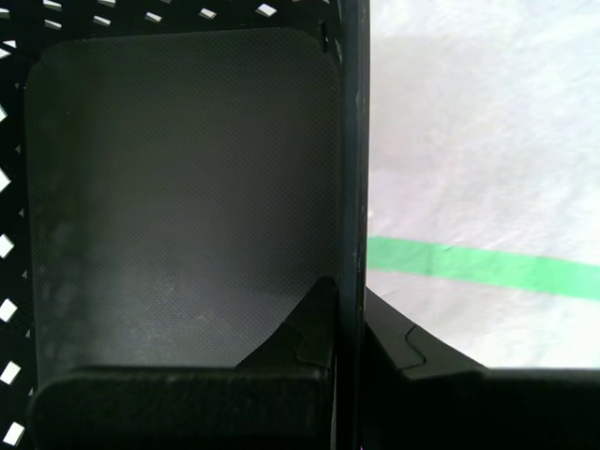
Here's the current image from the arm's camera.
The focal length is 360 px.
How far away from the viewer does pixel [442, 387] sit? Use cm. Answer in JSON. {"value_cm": 4}
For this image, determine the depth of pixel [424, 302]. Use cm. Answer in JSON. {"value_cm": 21}
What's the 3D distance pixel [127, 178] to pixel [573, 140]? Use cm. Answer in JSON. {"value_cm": 23}
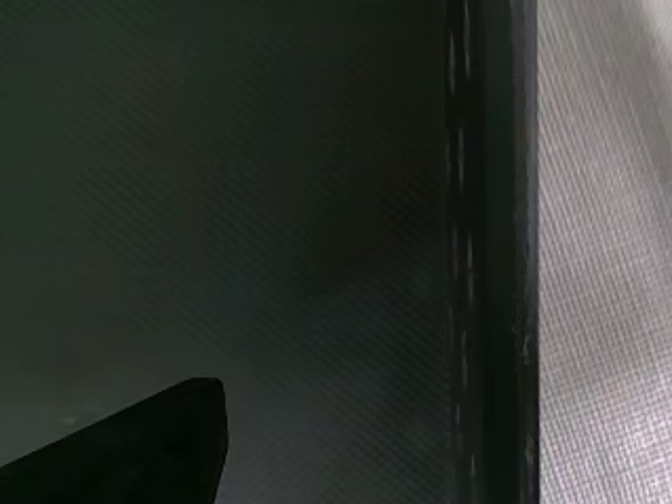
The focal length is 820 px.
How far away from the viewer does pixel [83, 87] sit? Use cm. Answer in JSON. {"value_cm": 13}
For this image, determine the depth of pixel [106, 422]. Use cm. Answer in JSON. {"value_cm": 9}
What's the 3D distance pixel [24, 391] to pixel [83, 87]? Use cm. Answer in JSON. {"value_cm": 5}
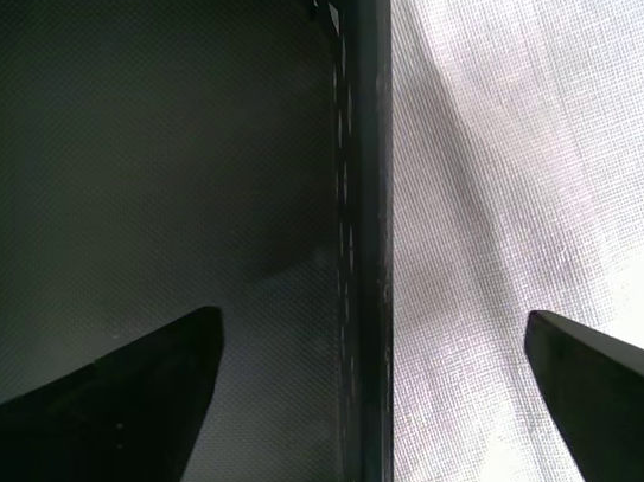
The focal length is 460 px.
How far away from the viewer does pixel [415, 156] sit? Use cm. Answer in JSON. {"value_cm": 12}
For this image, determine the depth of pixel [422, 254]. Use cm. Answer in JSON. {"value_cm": 12}
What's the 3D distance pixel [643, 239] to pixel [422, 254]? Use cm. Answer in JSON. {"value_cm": 6}
